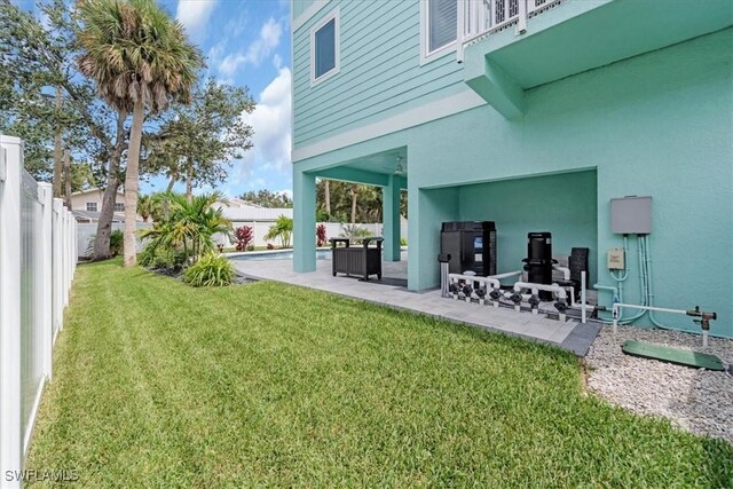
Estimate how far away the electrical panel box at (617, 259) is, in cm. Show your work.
Edge pixels: (616, 247), (616, 270)
True span ≈ 30.9 cm
Apparent span = 270 - 247 = 23 px
Focal length ≈ 330 px
Depth = focal length * true span / apparent span = 330 * 30.9 / 23 = 443.3 cm
